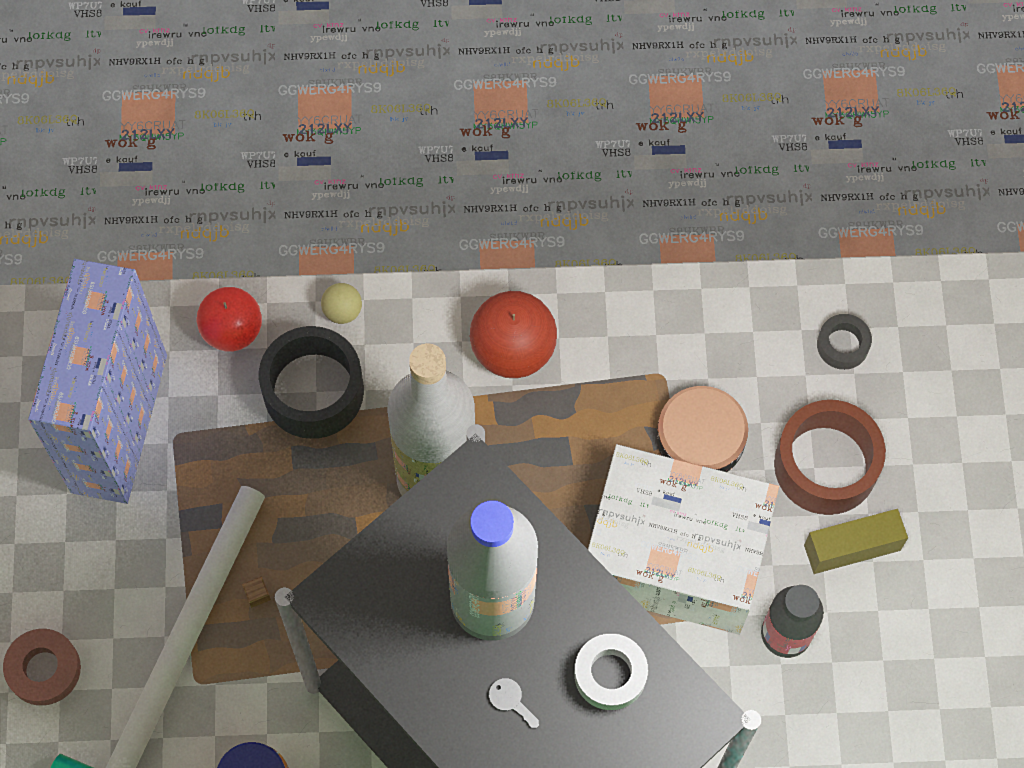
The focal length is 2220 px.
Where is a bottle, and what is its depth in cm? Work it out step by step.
Location: (492, 571)
Edges: (448, 571), (535, 571)
Size in pixels = 535 - 448 = 87 px
Actual size ≈ 6.3 cm
Depth = focal length * actual size / size in pixels = 2220 * 6.3 / 87 = 160.8 cm
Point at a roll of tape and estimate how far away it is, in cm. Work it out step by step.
Location: (846, 325)
Edges: (831, 366), (856, 317)
Size in pixels = sqrt((856 - 831)^2 + (366 - 317)^2) = 55 px
Actual size ≈ 5.5 cm
Depth = focal length * actual size / size in pixels = 2220 * 5.5 / 55 = 222.0 cm
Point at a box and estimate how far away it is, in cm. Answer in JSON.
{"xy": [99, 381], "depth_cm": 191.8}
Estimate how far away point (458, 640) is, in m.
1.736
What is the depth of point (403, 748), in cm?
200.1
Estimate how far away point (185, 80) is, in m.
3.181
